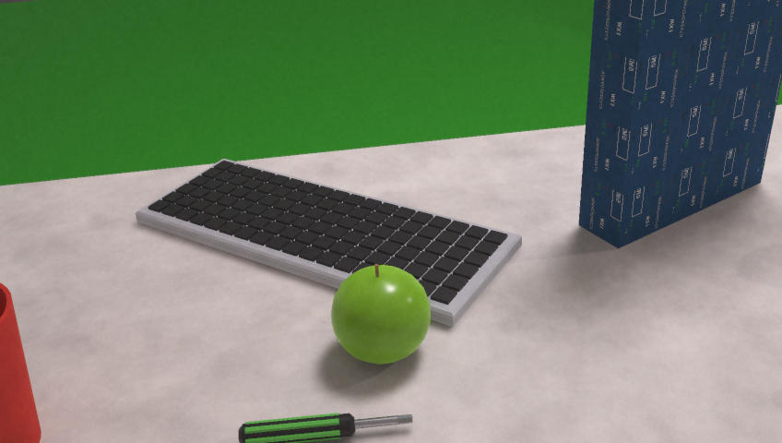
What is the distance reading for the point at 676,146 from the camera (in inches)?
26.91

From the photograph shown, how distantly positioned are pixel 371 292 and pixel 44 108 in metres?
3.208

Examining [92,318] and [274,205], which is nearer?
[92,318]

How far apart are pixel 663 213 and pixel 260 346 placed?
1.234 ft

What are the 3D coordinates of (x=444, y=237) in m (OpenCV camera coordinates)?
(0.048, 0.014, 0.705)

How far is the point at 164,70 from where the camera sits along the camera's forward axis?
3675 mm

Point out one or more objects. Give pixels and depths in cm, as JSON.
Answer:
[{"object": "screwdriver", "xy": [312, 427], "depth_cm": 52.3}]

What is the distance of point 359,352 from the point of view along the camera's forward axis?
566 millimetres

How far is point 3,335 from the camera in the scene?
48.5 centimetres

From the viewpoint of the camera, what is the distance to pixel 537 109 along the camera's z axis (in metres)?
3.035

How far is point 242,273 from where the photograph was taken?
2.319ft

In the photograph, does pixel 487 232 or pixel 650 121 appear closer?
pixel 650 121

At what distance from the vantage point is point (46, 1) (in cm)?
488.0

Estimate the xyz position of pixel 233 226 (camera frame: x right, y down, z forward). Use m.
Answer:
(-0.148, 0.005, 0.744)

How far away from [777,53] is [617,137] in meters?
0.183

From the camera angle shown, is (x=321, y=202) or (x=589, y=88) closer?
(x=589, y=88)

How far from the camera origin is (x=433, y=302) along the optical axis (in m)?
0.630

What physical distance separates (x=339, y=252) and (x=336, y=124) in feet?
7.816
